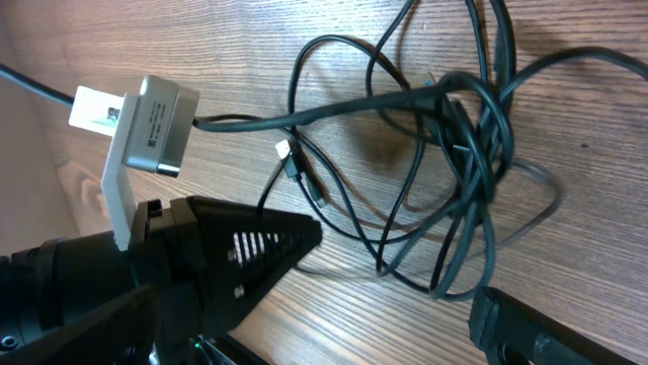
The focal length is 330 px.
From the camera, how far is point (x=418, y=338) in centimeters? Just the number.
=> 26.0
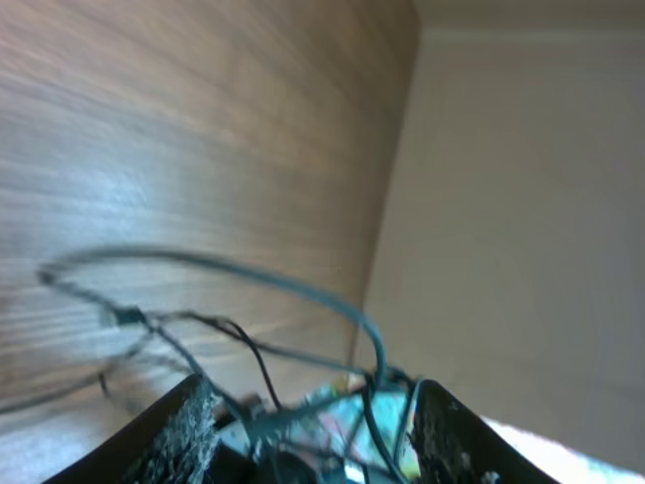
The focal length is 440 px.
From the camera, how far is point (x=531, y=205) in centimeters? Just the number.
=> 84.2
